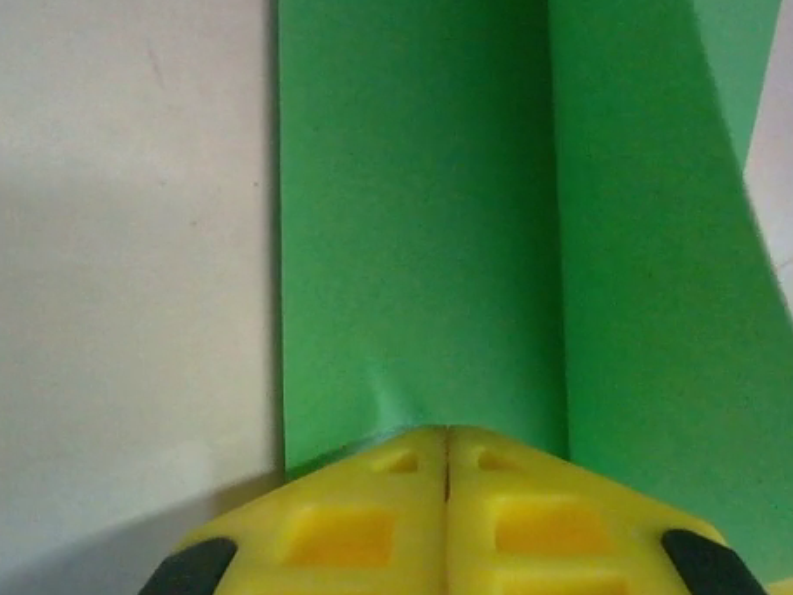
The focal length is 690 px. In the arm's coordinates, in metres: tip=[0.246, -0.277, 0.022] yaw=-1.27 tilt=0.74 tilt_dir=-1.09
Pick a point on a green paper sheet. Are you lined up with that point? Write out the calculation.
Green paper sheet: at (426, 260)
Where the gripper would land if lowered vertically: (418, 440)
Gap right in the picture: about 0.001 m
Gap up in the picture: about 0.028 m
Picture right, in the arm's axes = (cos(yaw), sin(yaw)) = (cos(-1.27), sin(-1.27)) = (0.296, -0.955)
Picture up, in the arm's axes = (-sin(yaw), cos(yaw)) = (0.955, 0.296)
Move = gap right * picture right + gap up * picture up = 0.001 * (0.296, -0.955) + 0.028 * (0.955, 0.296) = (0.027, 0.007) m
New position = tip + move = (0.246, -0.277) + (0.027, 0.007) = (0.273, -0.270) m
Distance to move = sqrt(0.027^2 + 0.007^2) = 0.028 m
Lined up (within 0.02 m)? 0.028 >= 0.02, so no
